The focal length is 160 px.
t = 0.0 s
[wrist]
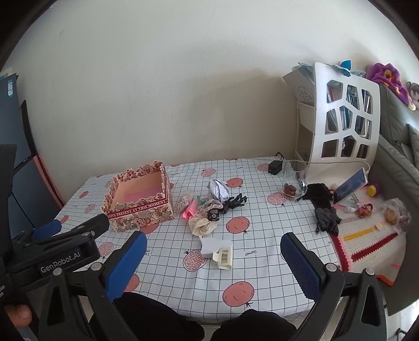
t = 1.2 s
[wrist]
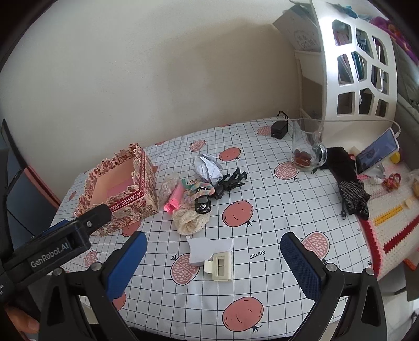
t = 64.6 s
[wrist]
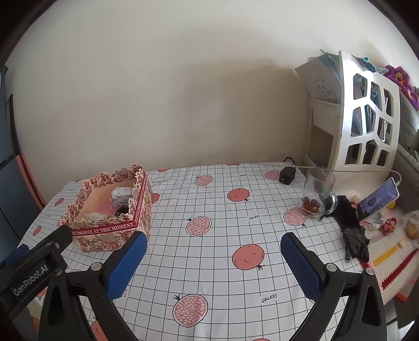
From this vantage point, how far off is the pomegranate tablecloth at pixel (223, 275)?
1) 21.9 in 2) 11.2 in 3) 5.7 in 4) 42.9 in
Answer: 2) 11.2 in
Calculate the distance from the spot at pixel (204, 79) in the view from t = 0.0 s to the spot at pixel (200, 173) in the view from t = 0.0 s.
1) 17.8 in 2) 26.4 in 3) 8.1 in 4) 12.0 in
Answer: 1) 17.8 in
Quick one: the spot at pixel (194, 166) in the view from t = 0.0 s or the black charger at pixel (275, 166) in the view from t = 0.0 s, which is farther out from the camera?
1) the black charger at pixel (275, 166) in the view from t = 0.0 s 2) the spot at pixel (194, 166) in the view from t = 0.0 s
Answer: 2) the spot at pixel (194, 166) in the view from t = 0.0 s
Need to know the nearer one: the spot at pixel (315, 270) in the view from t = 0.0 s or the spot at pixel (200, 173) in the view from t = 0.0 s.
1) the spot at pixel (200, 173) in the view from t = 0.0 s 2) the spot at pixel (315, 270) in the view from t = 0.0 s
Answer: 2) the spot at pixel (315, 270) in the view from t = 0.0 s
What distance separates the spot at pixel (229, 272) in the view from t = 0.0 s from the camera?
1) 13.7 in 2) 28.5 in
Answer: 1) 13.7 in
